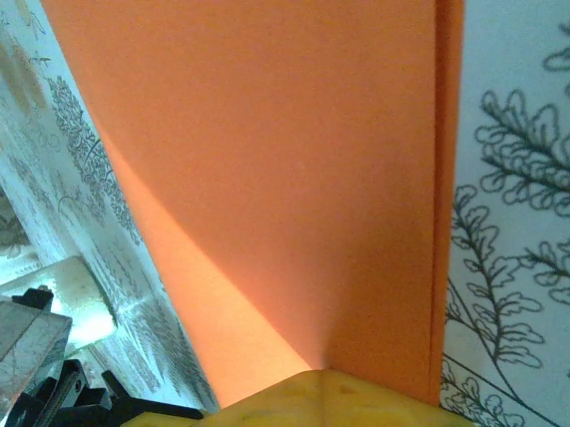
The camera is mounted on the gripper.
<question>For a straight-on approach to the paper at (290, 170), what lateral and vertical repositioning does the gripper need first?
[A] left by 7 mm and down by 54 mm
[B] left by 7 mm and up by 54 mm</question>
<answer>[B] left by 7 mm and up by 54 mm</answer>
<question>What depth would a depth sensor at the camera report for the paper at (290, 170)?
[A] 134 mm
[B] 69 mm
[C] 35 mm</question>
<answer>[B] 69 mm</answer>
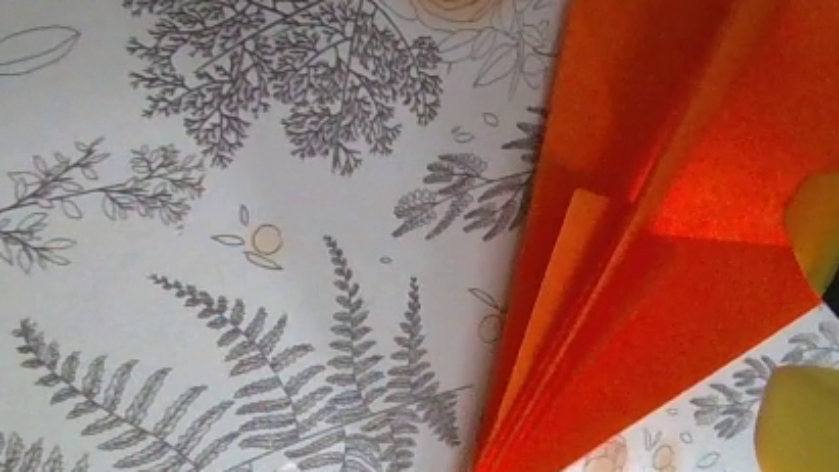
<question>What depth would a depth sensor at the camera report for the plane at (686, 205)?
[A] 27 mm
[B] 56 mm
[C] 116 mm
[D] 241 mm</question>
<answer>[D] 241 mm</answer>
